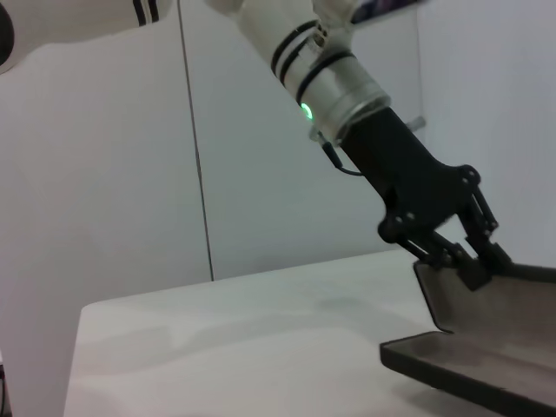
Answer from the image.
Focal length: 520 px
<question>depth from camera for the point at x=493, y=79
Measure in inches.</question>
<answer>Roughly 30.7 in</answer>
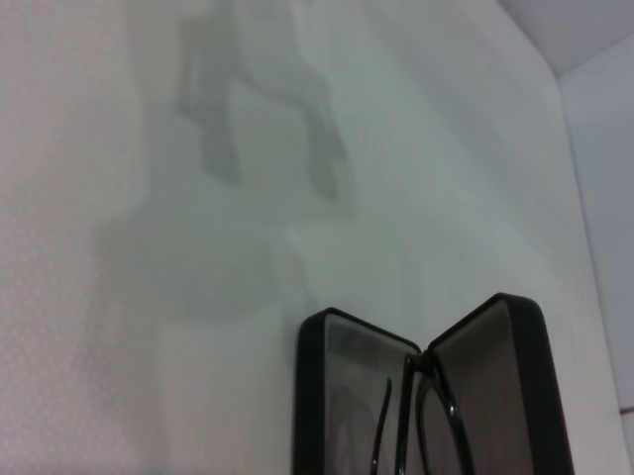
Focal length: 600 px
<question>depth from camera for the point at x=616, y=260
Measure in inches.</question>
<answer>Roughly 18.7 in</answer>
